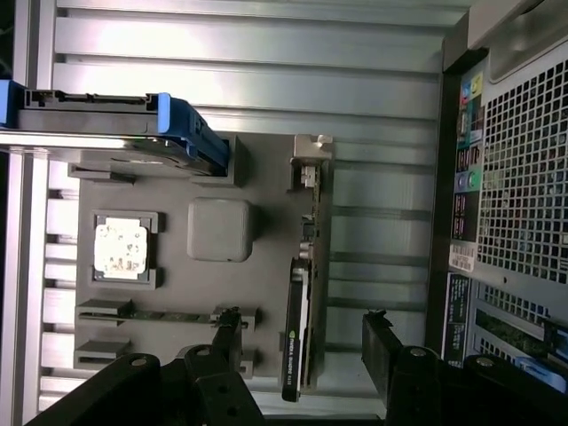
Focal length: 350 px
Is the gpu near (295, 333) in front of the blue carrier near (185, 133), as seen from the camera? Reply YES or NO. NO
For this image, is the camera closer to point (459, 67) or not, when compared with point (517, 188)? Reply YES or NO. NO
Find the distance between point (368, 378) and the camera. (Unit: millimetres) 306 mm
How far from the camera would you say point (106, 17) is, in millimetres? 306 mm
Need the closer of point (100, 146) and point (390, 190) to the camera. point (100, 146)
